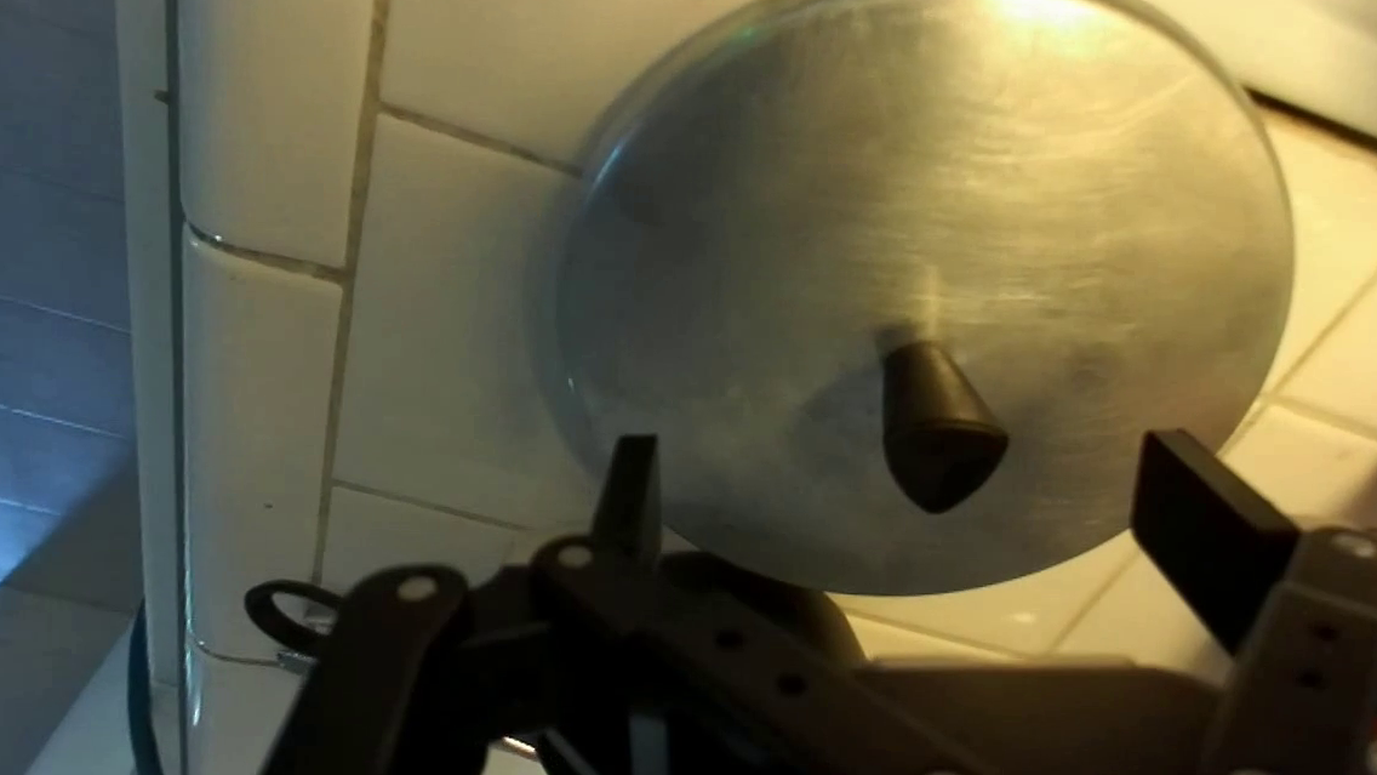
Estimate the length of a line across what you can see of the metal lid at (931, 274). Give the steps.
Physical span: about 14.4 cm
Opposite edges: (562, 265), (1289, 284)
Span in pixels = sqrt((1289 - 562)^2 + (284 - 265)^2) = 727 px
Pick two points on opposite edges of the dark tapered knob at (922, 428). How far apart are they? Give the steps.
Physical span: about 2.0 cm
Opposite edges: (886, 456), (974, 390)
Span in pixels = sqrt((974 - 886)^2 + (456 - 390)^2) = 110 px
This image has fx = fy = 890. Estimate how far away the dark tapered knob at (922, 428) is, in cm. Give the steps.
Distance = focal length * physical span / span in pixels = 890 * 2.0 / 110 = 16.2 cm
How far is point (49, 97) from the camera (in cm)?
115.5
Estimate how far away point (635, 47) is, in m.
0.175
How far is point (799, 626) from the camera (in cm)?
24.0
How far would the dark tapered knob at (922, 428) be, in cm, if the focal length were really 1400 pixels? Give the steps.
Distance = focal length * physical span / span in pixels = 1400 * 2.0 / 110 = 25.5 cm
